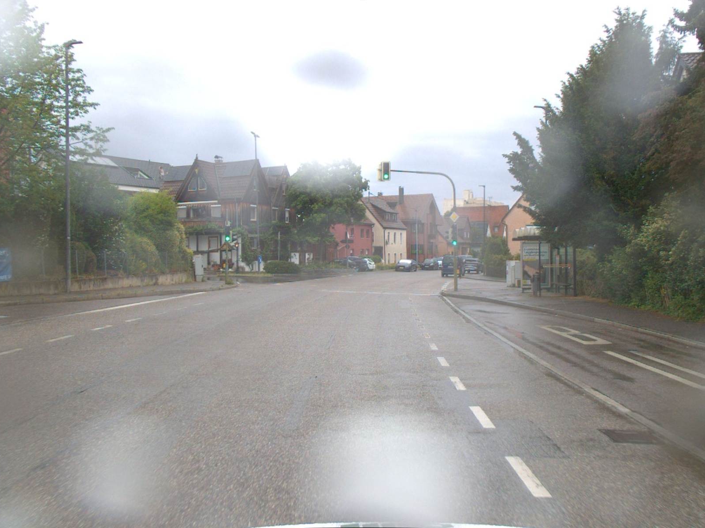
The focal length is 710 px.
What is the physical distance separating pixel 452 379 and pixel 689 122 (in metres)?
6.13

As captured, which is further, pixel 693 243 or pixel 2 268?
pixel 2 268

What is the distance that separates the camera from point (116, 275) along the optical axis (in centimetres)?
3003

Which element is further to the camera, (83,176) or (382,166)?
(382,166)

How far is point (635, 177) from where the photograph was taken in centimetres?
2169

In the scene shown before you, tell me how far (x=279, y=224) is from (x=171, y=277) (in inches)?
1311

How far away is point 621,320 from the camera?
681 inches

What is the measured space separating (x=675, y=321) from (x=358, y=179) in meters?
51.4

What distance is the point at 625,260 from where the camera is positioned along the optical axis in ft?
68.5

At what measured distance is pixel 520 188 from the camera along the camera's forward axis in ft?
82.3

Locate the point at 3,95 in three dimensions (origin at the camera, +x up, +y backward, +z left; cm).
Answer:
(570, -2531, 1235)

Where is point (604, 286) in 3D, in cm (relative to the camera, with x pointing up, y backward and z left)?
(-76, -2485, -883)

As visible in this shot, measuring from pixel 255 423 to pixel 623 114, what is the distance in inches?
760

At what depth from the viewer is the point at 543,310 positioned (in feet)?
72.3

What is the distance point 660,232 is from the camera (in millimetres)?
17649

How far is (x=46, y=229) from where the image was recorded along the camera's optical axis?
24815mm

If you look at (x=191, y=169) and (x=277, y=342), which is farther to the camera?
(x=191, y=169)

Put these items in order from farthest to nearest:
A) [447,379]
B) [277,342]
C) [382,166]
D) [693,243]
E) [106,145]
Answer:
[382,166], [106,145], [693,243], [277,342], [447,379]

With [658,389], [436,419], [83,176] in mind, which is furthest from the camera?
[83,176]

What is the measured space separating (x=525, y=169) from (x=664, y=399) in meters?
17.5

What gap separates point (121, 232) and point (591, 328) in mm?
21006

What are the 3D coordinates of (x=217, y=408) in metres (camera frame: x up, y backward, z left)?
(-1.46, -7.56, 1.43)

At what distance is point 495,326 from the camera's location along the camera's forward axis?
18.1m
